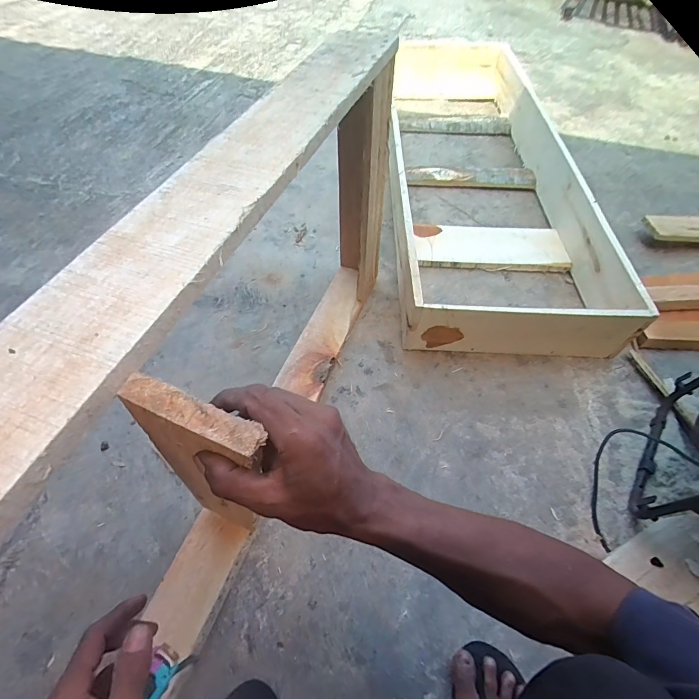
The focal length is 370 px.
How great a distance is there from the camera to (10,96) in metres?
1.324

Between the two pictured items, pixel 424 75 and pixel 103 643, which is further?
pixel 424 75

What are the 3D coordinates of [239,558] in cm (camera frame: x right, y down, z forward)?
(-17.2, 32.9, 58.5)

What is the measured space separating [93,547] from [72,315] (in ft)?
1.775

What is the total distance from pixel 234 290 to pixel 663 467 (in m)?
0.963

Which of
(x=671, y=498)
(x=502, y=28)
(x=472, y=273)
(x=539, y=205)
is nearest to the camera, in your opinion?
(x=671, y=498)

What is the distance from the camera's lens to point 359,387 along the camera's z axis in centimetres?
78.5

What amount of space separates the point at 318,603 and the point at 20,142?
1.591 meters

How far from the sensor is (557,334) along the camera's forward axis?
776 mm

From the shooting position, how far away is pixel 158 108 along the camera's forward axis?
1355 mm

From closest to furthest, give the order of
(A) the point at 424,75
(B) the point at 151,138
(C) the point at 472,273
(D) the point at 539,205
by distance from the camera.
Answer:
(C) the point at 472,273
(D) the point at 539,205
(B) the point at 151,138
(A) the point at 424,75

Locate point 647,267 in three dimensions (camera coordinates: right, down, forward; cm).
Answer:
(80.1, -22.1, 100.0)

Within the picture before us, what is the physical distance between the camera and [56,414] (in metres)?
0.216

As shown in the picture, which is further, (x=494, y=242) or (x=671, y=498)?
(x=494, y=242)

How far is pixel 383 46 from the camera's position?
0.532m

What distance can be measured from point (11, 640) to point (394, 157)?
1.221 m

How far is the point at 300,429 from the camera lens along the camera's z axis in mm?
248

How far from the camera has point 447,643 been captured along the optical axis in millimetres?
545

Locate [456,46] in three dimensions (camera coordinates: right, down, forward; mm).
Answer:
(393, -1114, 1366)

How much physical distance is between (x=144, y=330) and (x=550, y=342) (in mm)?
795

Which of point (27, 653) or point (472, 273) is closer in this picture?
point (27, 653)

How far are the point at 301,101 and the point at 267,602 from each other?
699 mm

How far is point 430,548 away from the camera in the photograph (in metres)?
0.275
